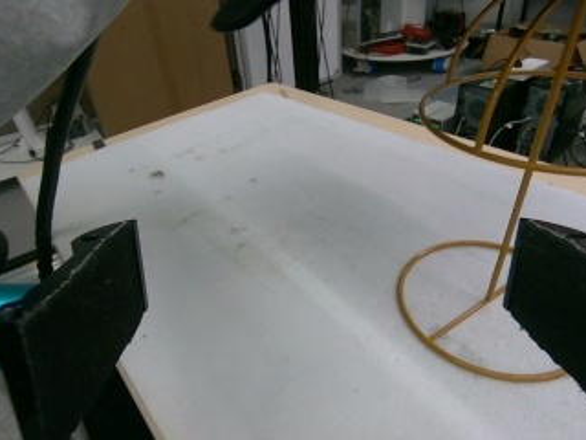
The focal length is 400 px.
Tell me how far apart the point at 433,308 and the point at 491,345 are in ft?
0.174

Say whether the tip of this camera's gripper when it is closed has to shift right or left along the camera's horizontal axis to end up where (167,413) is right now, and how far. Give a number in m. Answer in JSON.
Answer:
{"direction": "left", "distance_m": 0.100}

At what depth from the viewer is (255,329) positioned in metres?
0.352

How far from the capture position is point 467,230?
440 mm

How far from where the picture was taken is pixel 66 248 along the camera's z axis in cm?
47.5

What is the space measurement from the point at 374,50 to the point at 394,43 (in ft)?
0.476

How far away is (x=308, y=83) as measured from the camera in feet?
5.493

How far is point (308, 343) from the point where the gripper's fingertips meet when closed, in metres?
0.243

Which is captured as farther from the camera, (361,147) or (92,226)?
(361,147)

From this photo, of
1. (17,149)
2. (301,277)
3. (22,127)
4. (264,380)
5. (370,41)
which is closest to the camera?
(264,380)

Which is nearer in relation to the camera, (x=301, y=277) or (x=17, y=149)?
(x=301, y=277)

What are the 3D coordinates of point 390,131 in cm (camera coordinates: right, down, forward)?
(16.9, -15.3, 69.2)

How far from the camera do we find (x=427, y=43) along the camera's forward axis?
279.5 centimetres

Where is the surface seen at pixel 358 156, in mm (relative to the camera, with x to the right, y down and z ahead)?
(97, -94, 598)

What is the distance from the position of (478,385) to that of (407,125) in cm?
51.2

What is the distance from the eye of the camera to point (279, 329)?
0.350m

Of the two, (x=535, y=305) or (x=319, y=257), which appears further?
(x=319, y=257)

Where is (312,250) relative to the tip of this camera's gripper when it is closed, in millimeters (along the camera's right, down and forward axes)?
(15, 26, 322)

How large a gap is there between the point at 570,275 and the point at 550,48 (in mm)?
2475

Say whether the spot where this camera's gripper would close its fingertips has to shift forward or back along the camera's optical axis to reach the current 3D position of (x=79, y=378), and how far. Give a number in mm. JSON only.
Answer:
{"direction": "back", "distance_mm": 50}

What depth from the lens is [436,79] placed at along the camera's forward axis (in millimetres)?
2714

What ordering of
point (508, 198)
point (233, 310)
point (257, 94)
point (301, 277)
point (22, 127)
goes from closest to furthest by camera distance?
point (233, 310)
point (301, 277)
point (508, 198)
point (257, 94)
point (22, 127)

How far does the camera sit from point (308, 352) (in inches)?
12.92

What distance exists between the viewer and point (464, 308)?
351 mm

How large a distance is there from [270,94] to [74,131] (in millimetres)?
1752

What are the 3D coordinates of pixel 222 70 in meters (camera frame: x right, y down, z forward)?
(-0.397, -0.838, 2.221)

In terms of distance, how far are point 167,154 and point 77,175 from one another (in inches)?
5.72
